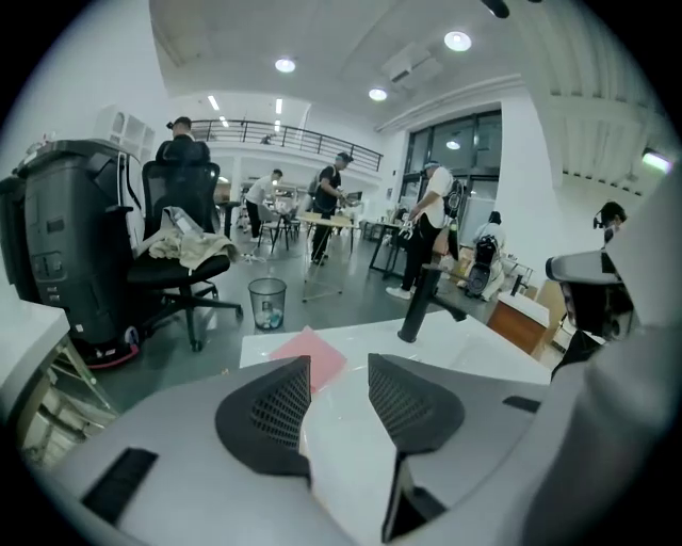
Tell me the distance from the viewpoint to the point at (393, 272). [m] Return JSON. Answer: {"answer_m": 2.44}
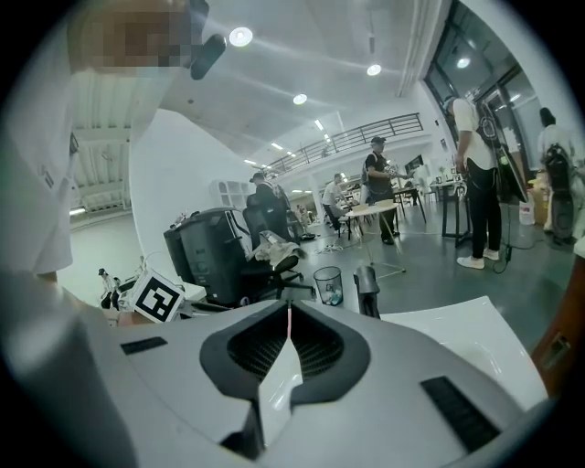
Tell me the distance from the viewpoint to the point at (318, 262). [m] Return JSON. Answer: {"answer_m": 2.04}
